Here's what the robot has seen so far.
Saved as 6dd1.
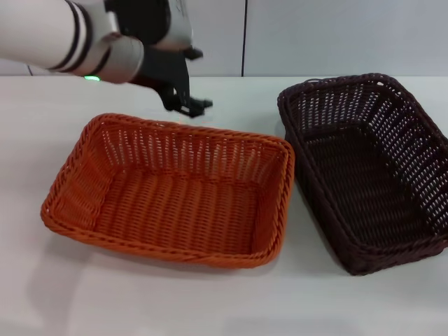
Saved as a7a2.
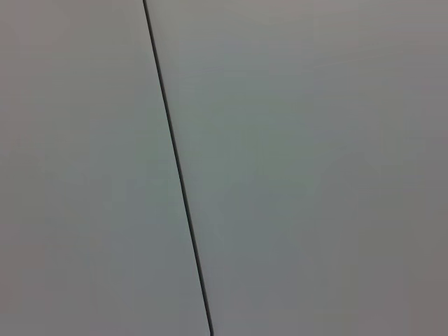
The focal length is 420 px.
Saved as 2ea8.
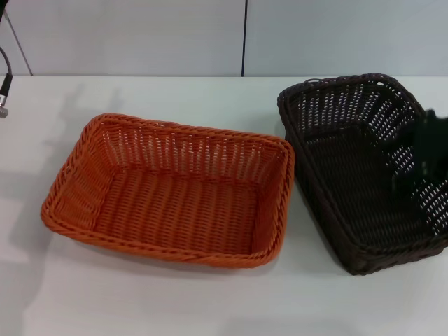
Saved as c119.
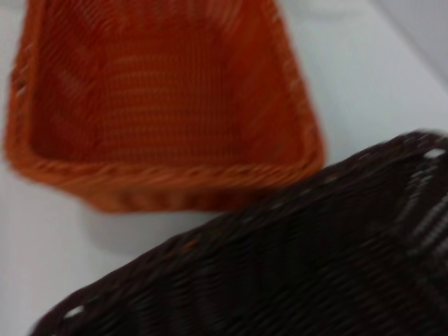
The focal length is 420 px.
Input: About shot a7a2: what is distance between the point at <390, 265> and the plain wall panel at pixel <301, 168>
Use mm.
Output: about 117 mm
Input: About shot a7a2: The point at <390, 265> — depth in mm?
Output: about 384 mm
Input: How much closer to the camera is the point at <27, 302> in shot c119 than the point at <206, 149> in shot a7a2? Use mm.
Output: 116 mm
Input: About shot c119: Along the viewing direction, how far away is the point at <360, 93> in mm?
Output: about 447 mm
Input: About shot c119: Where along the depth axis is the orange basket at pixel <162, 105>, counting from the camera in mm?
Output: about 395 mm
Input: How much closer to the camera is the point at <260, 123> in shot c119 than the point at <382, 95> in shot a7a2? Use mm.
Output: 62 mm
